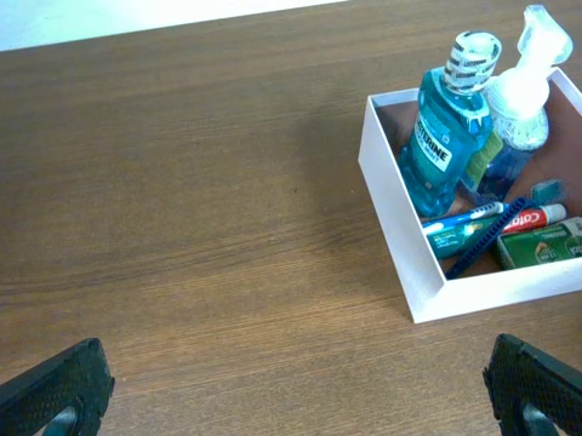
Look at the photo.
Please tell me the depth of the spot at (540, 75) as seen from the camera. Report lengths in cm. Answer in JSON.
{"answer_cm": 29.4}

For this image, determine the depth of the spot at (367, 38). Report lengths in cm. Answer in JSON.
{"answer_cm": 56.3}

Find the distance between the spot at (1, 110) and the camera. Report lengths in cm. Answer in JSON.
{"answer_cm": 51.9}

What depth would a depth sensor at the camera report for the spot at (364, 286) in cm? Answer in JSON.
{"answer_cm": 36.1}

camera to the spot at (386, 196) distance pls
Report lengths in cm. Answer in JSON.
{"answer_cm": 35.9}

